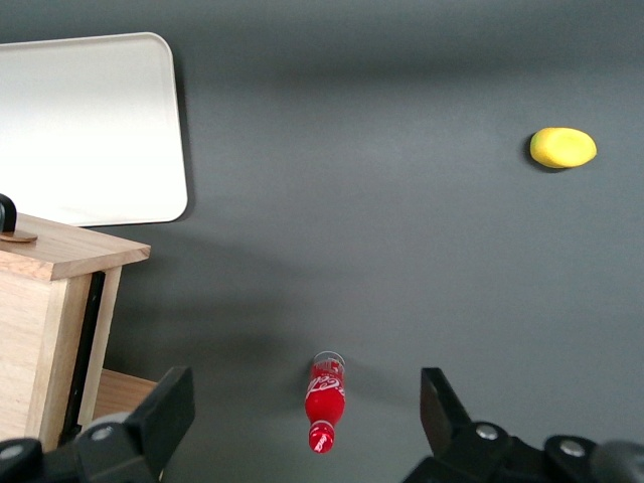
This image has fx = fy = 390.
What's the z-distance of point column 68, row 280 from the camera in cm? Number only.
32.5

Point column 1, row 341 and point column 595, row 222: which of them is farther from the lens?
point column 595, row 222

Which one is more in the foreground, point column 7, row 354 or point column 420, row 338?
point column 7, row 354

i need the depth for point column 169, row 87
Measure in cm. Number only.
56.2

